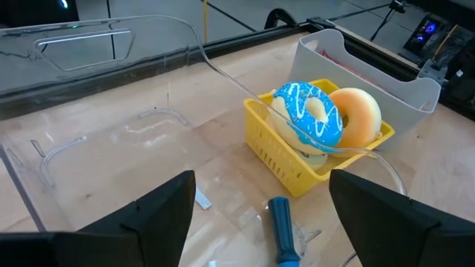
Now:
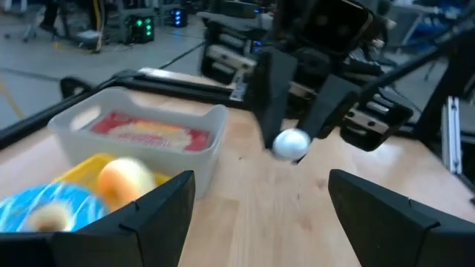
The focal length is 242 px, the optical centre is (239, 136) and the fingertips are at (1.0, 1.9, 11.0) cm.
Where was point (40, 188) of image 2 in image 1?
[309, 84]
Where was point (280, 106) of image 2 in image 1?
out of view
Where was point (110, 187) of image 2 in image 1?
[344, 106]
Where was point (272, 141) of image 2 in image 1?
out of view
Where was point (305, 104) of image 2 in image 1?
out of view
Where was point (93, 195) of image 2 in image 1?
[336, 106]
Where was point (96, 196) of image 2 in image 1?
[337, 108]
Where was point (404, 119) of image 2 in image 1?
out of view
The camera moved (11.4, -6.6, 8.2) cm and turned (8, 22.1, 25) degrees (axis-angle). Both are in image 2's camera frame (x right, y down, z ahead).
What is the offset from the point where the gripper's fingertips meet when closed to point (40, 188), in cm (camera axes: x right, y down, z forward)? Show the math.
Match in image 1: (309, 84)
Lens distortion: small
Corrected for the turn = (309, 84) rotated by (-8, -22.1, -25) degrees = (196, 115)
Disparity in x = 196 - 40 = 156 px
Pixels from centre = 196 - 239 = -43 px
Depth = (focal length * move right - pixels from centre * move ahead) / disparity = (242 * 11.4 - (-43) * 8.2) / 156 = (2758.8 - (-352.6)) / 156 = 3111.4 / 156 = 19.9 cm
Right of the camera ≈ -16.6 cm
Down from the camera ≈ 4.3 cm
From the fingertips = (right, down, depth) - fingertips = (-16.6, 4.3, 19.9) - (1.0, 1.9, 11.0) = (-17.6, 2.4, 8.9) cm
Is that point where the fingertips would close? no
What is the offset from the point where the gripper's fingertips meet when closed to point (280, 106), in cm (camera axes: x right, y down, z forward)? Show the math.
Match in image 1: out of view, so can't triangulate
Depth by eye ≈ 16.5 cm
Right of the camera = (x - centre x) * depth / focal length = (280 - 239) * 16.5 / 242 = 2.8 cm
Down from the camera = (y - centre y) * depth / focal length = (106 - 136) * 16.5 / 242 = -2.0 cm
From the fingertips = (right, down, depth) - fingertips = (2.8, -2.0, 16.5) - (1.0, 1.9, 11.0) = (1.8, -3.9, 5.5) cm
Is that point where the fingertips would close? no
